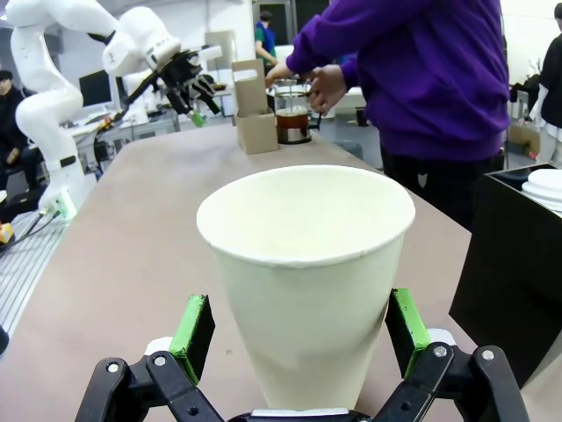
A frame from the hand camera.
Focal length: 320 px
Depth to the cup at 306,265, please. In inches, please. Approximately 3.5 inches.
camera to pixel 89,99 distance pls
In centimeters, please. It's about 273.8 centimeters away.
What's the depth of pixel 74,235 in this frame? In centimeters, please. Maybe 46.6 centimeters.
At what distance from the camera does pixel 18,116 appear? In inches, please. I'd say 24.5 inches.
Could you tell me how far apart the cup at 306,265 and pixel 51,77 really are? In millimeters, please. Roughly 1008 millimeters in a straight line.
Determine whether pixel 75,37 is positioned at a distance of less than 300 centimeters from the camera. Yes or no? no
